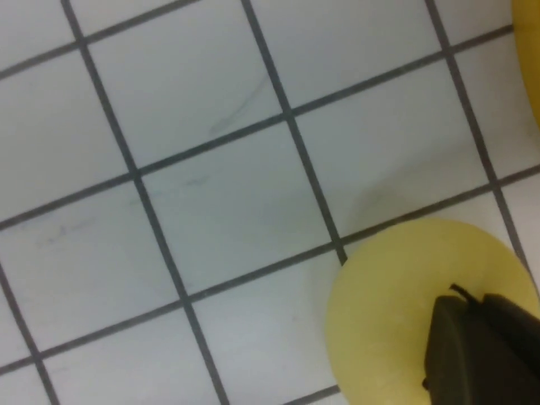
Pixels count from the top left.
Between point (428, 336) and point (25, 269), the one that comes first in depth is point (428, 336).
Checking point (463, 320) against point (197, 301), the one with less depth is point (463, 320).
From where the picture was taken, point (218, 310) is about 151 millimetres away.
